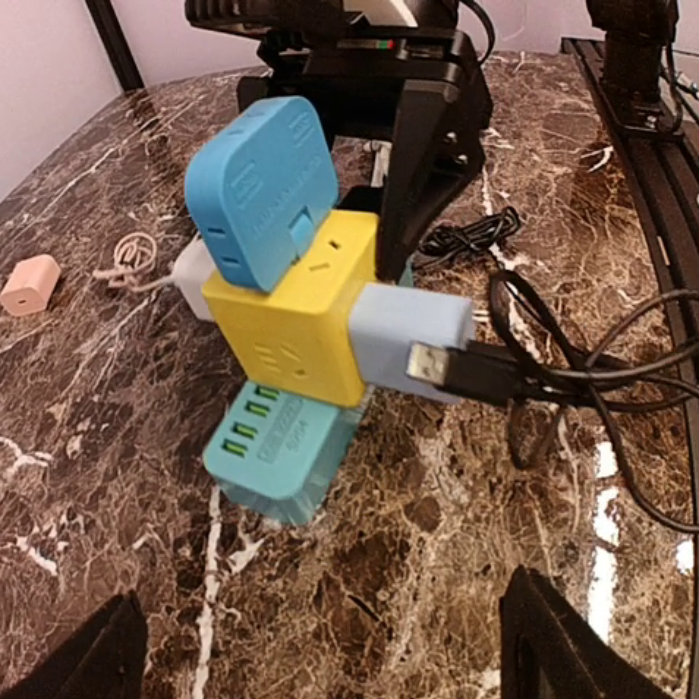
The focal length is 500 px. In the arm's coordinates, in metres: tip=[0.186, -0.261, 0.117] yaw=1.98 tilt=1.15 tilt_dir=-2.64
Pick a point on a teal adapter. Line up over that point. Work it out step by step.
Teal adapter: at (274, 455)
Where the gripper would land: (358, 667)
Gap right in the image ~ -0.026 m
Gap up in the image ~ 0.085 m
Image right, in the arm's axes = (cos(yaw), sin(yaw)) = (cos(1.98), sin(1.98)) = (-0.398, 0.917)
Image up, in the arm's axes = (-sin(yaw), cos(yaw)) = (-0.917, -0.398)
Move = gap right * image right + gap up * image up = -0.026 * (-0.398, 0.917) + 0.085 * (-0.917, -0.398) = (-0.068, -0.058) m
New position = tip + move = (0.186, -0.261) + (-0.068, -0.058) = (0.118, -0.319) m
Length of the move = sqrt((-0.068)**2 + (-0.058)**2) = 0.089 m
Lined up before moving (within 0.02 m)? 0.089 >= 0.02, so no
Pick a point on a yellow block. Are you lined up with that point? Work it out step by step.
Yellow block: at (287, 336)
Where the gripper would land: (358, 667)
Gap right in the image ~ -0.010 m
Gap up in the image ~ 0.108 m
Image right, in the arm's axes = (cos(yaw), sin(yaw)) = (cos(1.98), sin(1.98)) = (-0.398, 0.917)
Image up, in the arm's axes = (-sin(yaw), cos(yaw)) = (-0.917, -0.398)
Move = gap right * image right + gap up * image up = -0.010 * (-0.398, 0.917) + 0.108 * (-0.917, -0.398) = (-0.095, -0.052) m
New position = tip + move = (0.186, -0.261) + (-0.095, -0.052) = (0.091, -0.313) m
Length of the move = sqrt((-0.095)**2 + (-0.052)**2) = 0.108 m
Lined up (within 0.02 m)? 0.108 >= 0.02, so no
